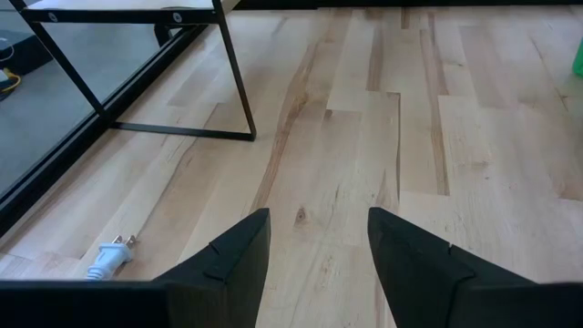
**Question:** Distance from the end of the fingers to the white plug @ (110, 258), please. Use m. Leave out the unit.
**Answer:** 0.204

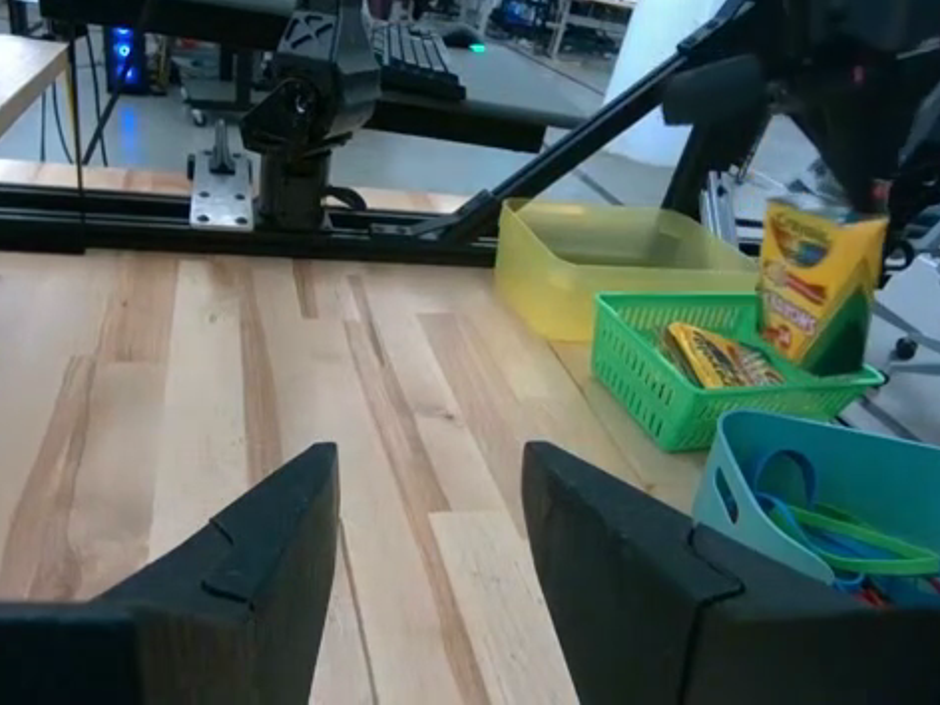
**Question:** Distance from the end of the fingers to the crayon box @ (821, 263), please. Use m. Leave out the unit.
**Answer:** 0.383

